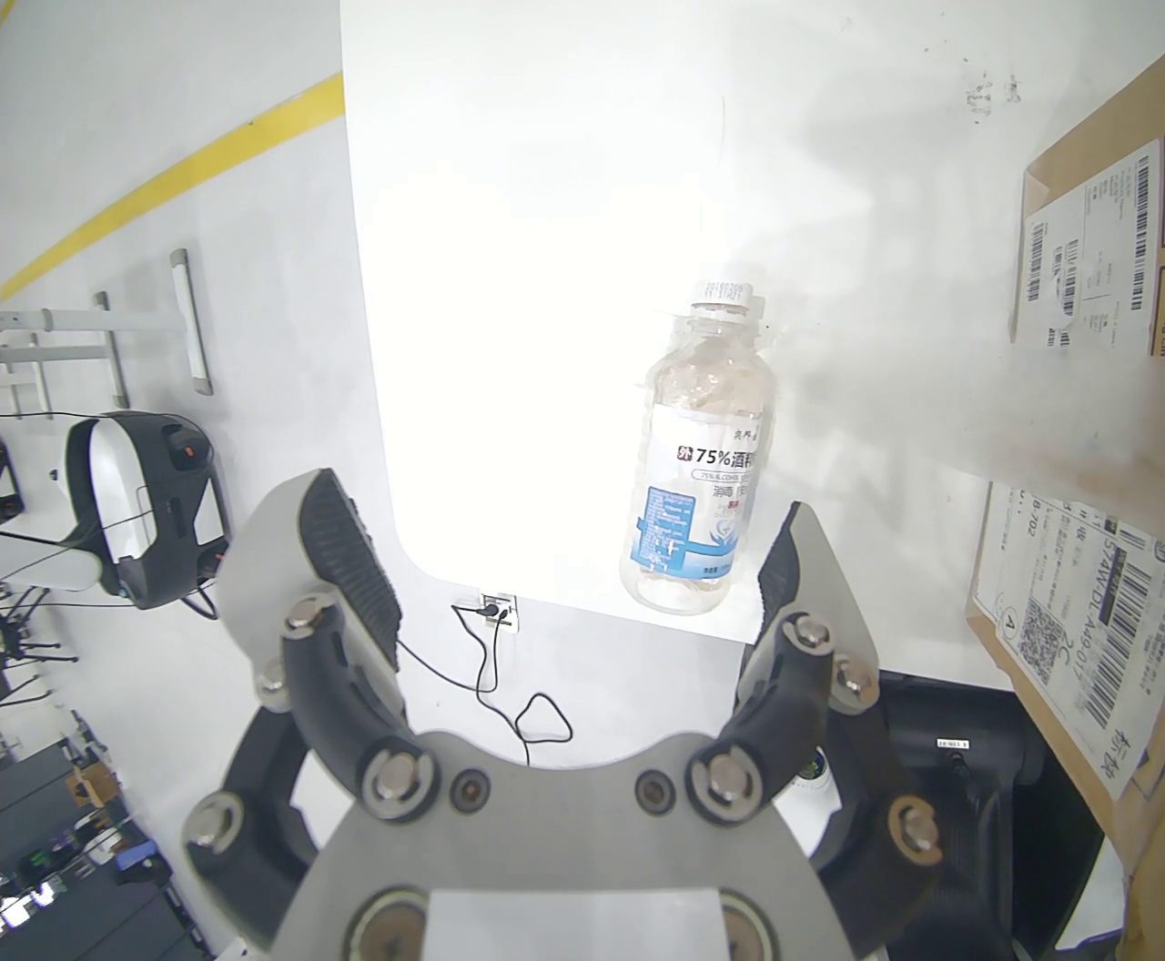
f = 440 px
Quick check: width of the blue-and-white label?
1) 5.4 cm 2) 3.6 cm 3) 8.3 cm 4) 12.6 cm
1
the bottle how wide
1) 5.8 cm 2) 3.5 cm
1
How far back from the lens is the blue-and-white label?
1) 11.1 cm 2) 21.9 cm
2
